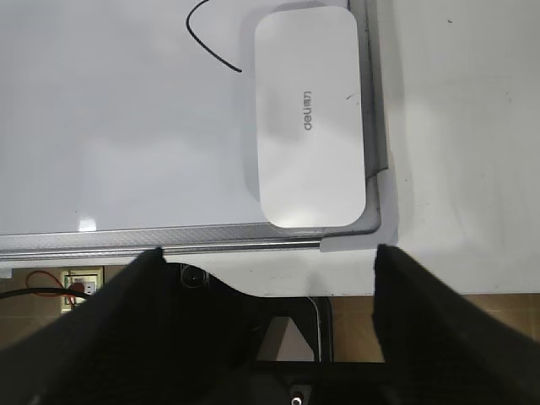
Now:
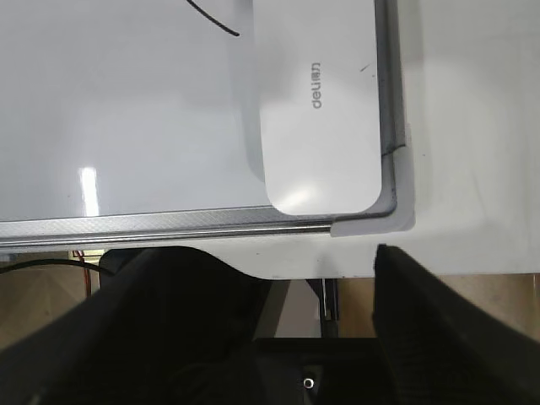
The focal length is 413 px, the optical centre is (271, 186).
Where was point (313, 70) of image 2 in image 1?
[305, 97]
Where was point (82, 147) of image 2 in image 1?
[92, 166]
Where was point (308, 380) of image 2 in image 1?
[296, 400]
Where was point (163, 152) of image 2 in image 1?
[166, 172]
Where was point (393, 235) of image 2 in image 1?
hidden
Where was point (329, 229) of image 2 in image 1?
[319, 245]
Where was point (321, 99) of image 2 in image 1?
[311, 122]
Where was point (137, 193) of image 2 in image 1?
[140, 210]
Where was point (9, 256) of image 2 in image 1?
[11, 271]
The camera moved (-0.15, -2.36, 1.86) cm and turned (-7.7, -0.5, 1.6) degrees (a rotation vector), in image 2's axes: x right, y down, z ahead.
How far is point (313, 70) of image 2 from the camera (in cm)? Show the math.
Same point in image 1: (305, 97)
Lens distortion: small
Corrected for the turn = (305, 97) rotated by (7.7, 0.5, -1.6) degrees = (307, 36)
Shift in y = 36 - 70 = -34 px
Pixels from centre = 36 - 186 = -150 px
Depth = (focal length × move down - pixels from centre × move ahead) / shift = (413 × (-2.36) - (-150) × 1.86) / (-34) = (-974.68 - (-279)) / (-34) = -695.68 / (-34) = 20.5 cm
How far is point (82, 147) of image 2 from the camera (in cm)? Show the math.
Same point in image 1: (92, 166)
Lens distortion: small
Corrected for the turn = (92, 166) rotated by (7.7, 0.5, -1.6) degrees = (92, 115)
Shift in y = 115 - 147 = -32 px
Pixels from centre = 115 - 186 = -71 px
Depth = (focal length × move down - pixels from centre × move ahead) / shift = (413 × (-2.36) - (-71) × 1.86) / (-32) = (-974.68 - (-132.06)) / (-32) = -842.62 / (-32) = 26.3 cm
